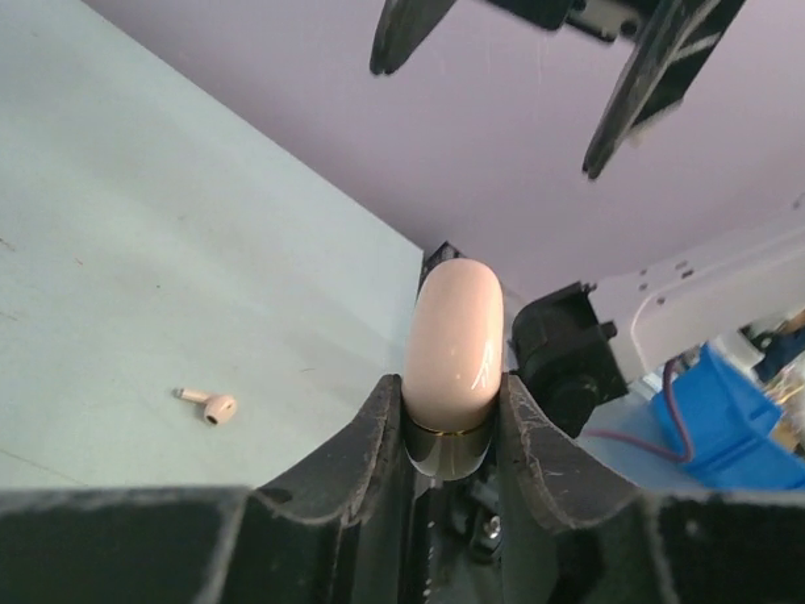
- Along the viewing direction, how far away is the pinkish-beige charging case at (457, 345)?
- 12.2 centimetres, roughly.
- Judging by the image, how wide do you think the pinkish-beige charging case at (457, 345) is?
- 2.1 centimetres
